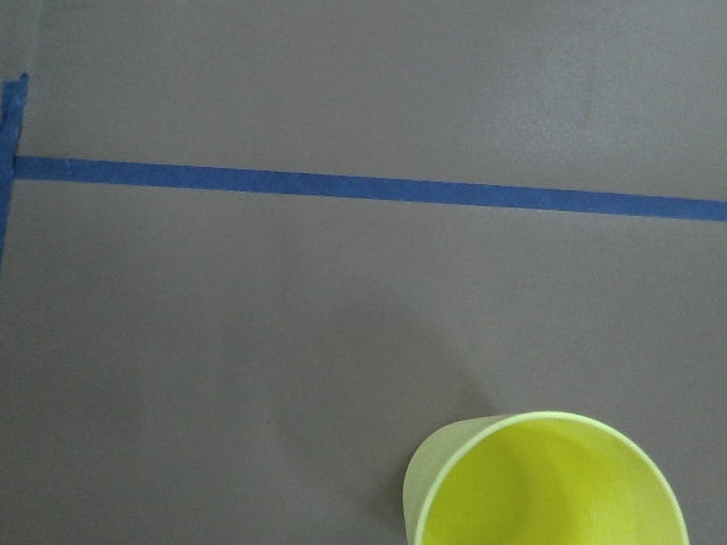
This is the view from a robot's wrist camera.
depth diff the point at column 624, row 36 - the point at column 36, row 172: 36 mm.
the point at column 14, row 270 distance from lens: 226 mm.
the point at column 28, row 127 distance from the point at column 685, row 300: 290 mm.
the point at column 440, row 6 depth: 263 mm.
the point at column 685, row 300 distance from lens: 251 mm.
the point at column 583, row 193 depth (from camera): 254 mm.
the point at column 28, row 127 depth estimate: 236 mm.
